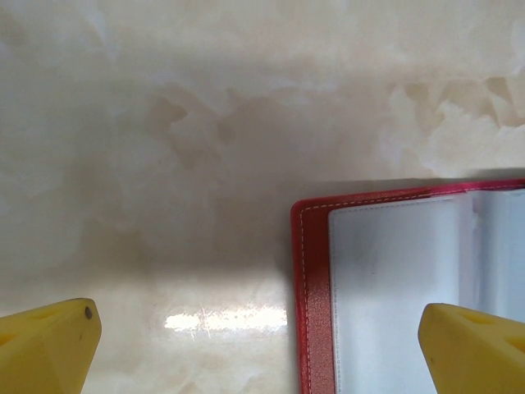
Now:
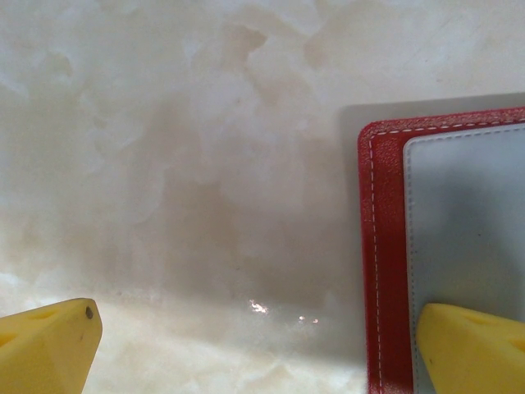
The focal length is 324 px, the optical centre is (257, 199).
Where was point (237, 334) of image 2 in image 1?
[152, 361]
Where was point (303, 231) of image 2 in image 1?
[212, 271]
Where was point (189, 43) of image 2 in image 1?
[114, 106]
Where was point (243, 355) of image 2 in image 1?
[156, 379]
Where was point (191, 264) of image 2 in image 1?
[108, 304]
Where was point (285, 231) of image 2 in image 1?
[197, 271]
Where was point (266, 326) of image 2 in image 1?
[178, 351]
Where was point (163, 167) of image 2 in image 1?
[82, 215]
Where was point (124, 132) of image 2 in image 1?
[38, 180]
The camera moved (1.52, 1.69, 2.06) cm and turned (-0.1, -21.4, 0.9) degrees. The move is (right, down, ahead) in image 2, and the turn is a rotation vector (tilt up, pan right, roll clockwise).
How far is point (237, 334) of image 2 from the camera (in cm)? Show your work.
In image 1: (152, 361)
Lens distortion: small
Corrected for the turn = (152, 361) rotated by (0.1, 21.4, -0.9) degrees = (279, 354)
Disparity in x = 279 - 237 = 42 px
Pixels from centre = 279 - 257 = 22 px
Depth = (focal length * move right - pixels from centre * move ahead) / disparity = (324 * 1.52 - 22 * 2.06) / 42 = (492.48 - 45.32) / 42 = 447.16 / 42 = 10.6 cm
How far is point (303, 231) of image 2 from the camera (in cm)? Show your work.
In image 1: (212, 271)
Lens distortion: small
Corrected for the turn = (212, 271) rotated by (0.1, 21.4, -0.9) degrees = (336, 272)
Disparity in y = 272 - 231 = 41 px
Pixels from centre = 272 - 199 = 73 px
Depth = (focal length * move down - pixels from centre * move ahead) / disparity = (324 * 1.69 - 73 * 2.06) / 41 = (547.56 - 150.38) / 41 = 397.18 / 41 = 9.7 cm
